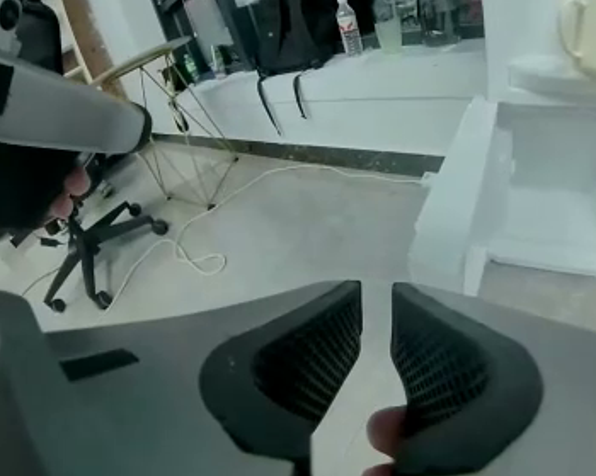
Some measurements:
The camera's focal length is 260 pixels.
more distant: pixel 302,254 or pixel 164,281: Pixel 164,281
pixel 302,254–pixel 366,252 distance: 19 centimetres
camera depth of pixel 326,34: 76 centimetres
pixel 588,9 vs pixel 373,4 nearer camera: Pixel 588,9
